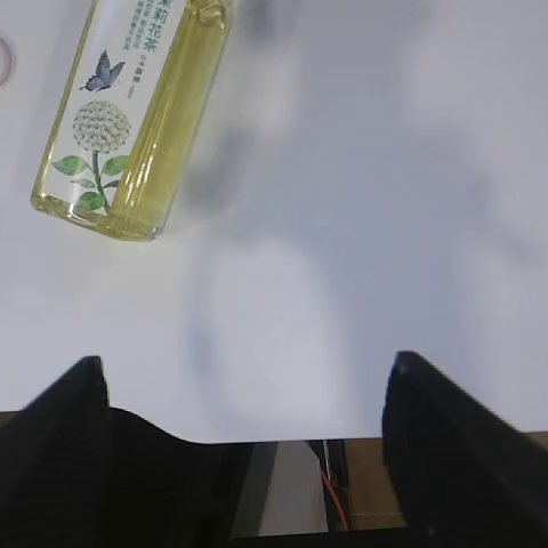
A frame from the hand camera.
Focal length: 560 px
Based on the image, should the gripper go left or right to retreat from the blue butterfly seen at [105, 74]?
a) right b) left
a
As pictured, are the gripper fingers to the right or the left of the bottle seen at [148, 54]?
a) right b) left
a
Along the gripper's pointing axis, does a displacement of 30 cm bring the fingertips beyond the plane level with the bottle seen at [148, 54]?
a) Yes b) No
a
